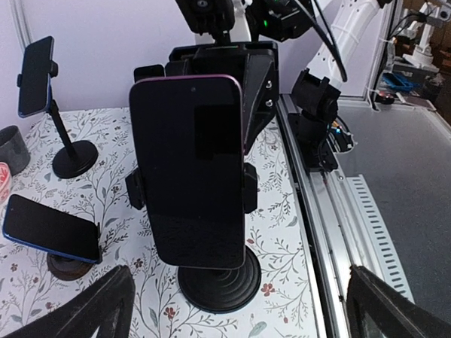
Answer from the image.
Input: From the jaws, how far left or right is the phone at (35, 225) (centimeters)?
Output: 26.8 centimeters to the left
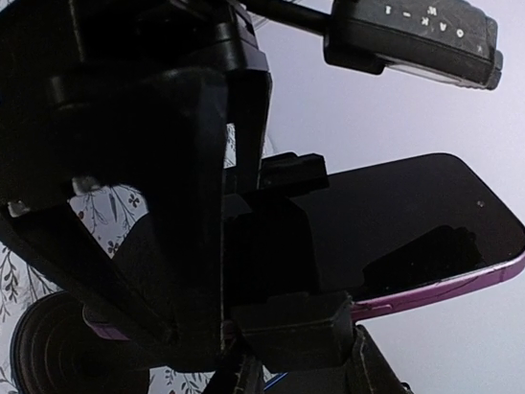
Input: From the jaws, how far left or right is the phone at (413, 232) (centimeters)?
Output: 3.4 centimeters to the right
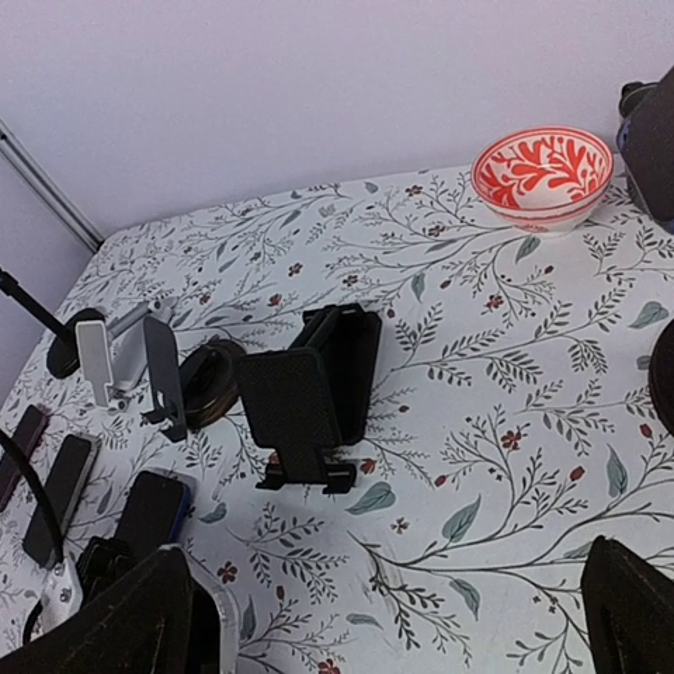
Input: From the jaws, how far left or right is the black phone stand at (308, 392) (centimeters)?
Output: 4.5 centimeters to the left
